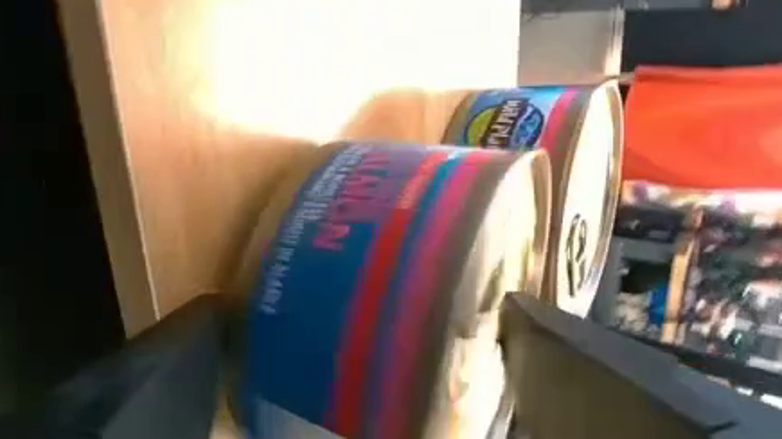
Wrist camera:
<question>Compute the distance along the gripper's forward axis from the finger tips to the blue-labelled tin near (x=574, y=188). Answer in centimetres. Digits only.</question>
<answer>8.0</answer>
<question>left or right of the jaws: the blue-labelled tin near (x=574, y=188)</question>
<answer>right</answer>
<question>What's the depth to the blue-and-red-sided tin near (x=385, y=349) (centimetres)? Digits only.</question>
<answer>9.8</answer>
